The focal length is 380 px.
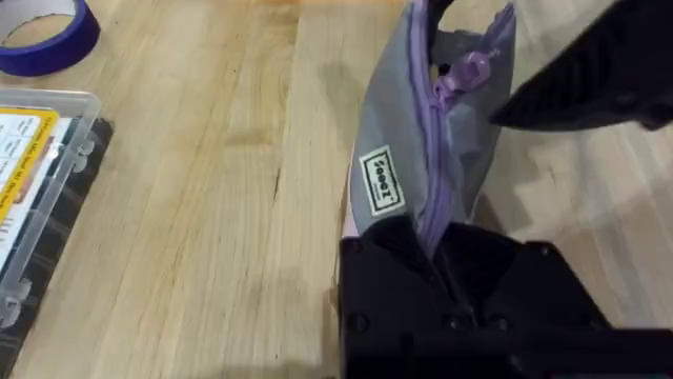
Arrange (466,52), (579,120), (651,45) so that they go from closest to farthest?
(651,45), (579,120), (466,52)

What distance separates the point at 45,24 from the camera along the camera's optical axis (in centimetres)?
37.1

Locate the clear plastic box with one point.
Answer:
[37, 200]

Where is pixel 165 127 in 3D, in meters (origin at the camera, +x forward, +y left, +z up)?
(0.312, 0.136, 0.054)

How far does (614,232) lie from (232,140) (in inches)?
11.44

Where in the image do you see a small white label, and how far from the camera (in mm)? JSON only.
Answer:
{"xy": [381, 180], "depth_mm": 218}

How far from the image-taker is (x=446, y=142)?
0.649 feet

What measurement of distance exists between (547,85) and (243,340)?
0.21 metres

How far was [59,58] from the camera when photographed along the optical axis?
1.100 feet

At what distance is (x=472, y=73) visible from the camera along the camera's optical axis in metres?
0.21

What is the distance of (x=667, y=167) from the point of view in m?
0.30

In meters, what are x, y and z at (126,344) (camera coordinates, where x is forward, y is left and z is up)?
(0.231, 0.124, -0.090)

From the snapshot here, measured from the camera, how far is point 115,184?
11.22 inches

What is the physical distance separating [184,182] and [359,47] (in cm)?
20.2

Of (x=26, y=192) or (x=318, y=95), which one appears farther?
(x=318, y=95)

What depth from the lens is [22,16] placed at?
1.204 feet

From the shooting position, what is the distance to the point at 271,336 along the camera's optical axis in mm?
234

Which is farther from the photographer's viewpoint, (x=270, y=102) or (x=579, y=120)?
(x=270, y=102)

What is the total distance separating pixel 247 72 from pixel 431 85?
19.4 centimetres
